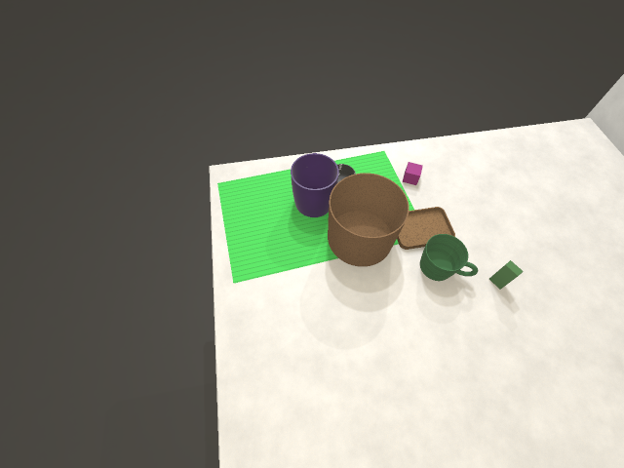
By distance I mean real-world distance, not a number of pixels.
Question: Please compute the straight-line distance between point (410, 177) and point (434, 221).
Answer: 124 millimetres

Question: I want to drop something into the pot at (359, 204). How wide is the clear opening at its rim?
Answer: 149 millimetres

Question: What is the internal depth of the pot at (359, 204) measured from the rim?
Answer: 127 millimetres

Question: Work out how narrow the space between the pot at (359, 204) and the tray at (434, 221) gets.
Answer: 8 millimetres

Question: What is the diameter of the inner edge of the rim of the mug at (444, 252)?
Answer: 81 millimetres

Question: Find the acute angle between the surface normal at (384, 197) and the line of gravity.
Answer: 88 deg

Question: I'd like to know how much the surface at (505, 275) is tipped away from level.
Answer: 90 deg

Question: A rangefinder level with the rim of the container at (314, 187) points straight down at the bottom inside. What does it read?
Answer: 105 millimetres

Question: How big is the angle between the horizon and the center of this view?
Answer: 59 deg

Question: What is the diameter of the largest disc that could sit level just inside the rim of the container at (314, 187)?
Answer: 97 millimetres

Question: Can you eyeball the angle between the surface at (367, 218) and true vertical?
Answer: 90 deg

